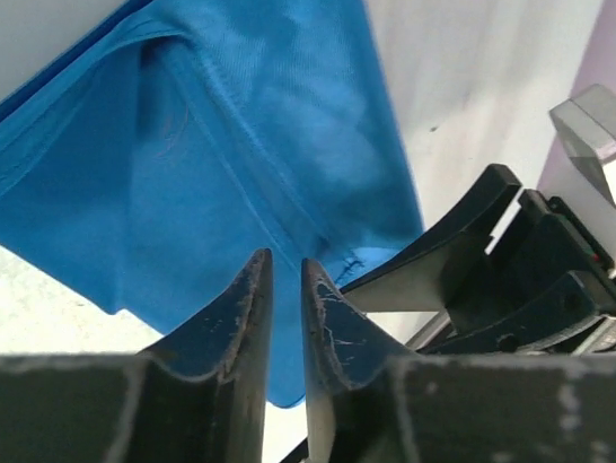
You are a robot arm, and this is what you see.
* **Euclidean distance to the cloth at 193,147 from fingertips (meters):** 0.07
